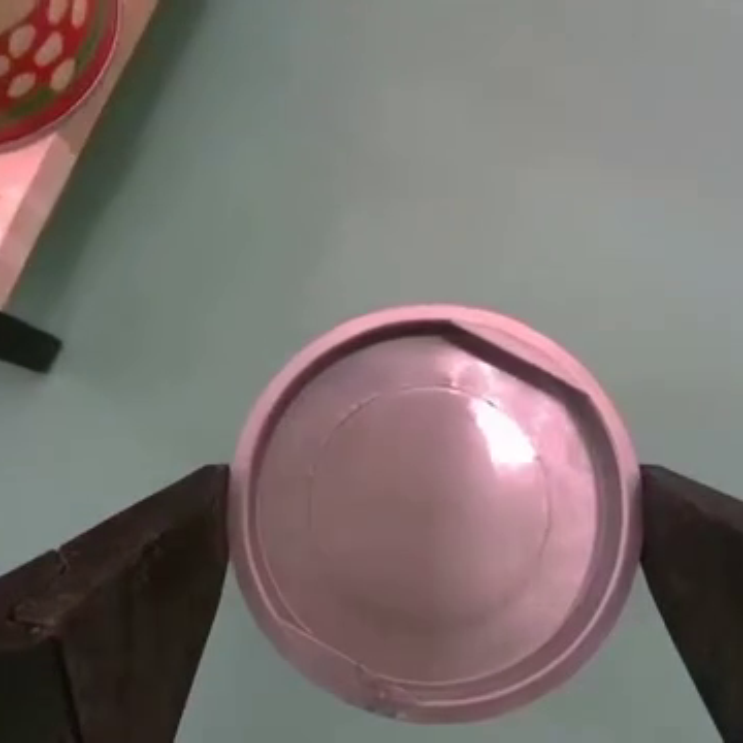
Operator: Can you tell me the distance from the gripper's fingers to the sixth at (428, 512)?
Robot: 0.017 m, roughly.
